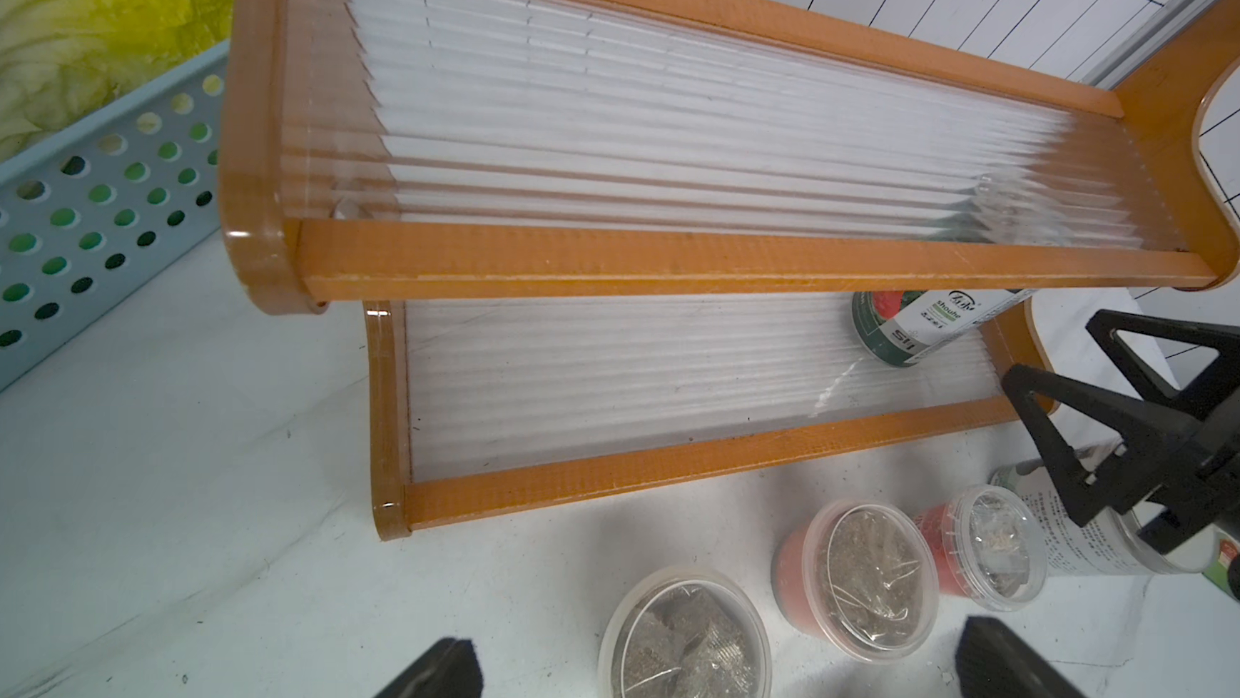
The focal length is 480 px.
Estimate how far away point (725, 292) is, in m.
0.159
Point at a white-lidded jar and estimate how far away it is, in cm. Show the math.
Pixel: (678, 582)
Edge pixels: (597, 675), (771, 675)
Span in pixels = 771 − 597 = 174 px
Actual span ≈ 8.0 cm
Depth = focal length × actual span / span in pixels = 480 × 8.0 / 174 = 22.1 cm
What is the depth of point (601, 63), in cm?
18.2
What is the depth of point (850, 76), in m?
0.230
